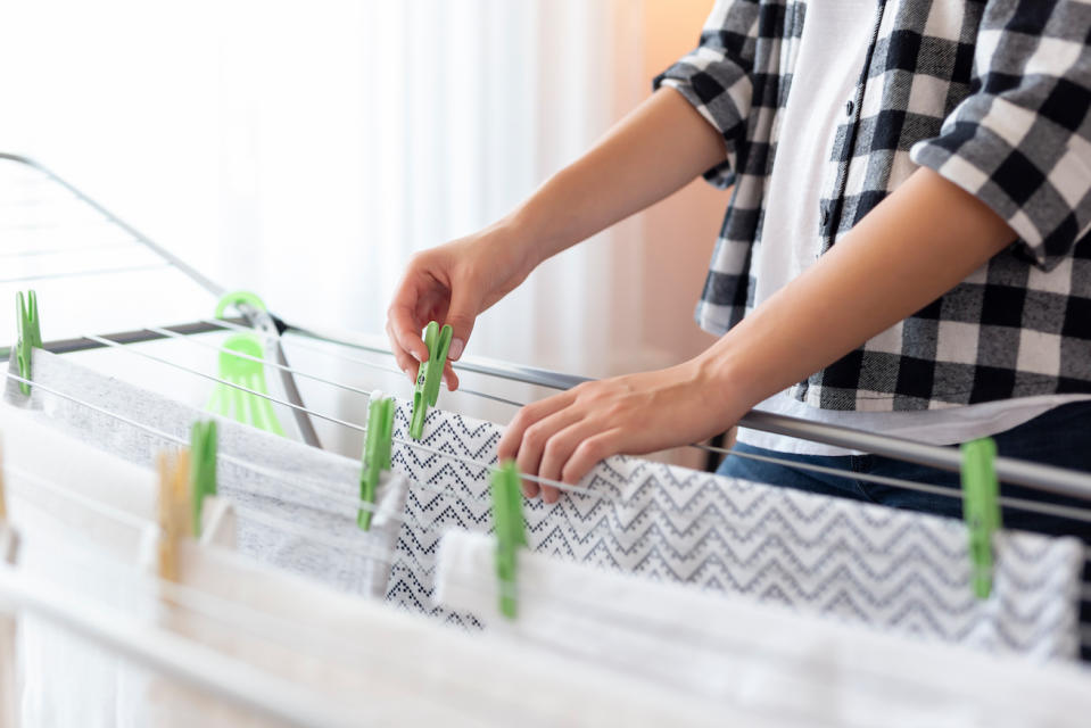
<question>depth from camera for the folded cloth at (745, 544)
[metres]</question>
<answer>0.94 m, roughly.</answer>
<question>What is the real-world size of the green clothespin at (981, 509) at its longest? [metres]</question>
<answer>0.09 m or so.</answer>
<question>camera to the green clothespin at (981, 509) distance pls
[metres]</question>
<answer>Roughly 0.84 m.</answer>
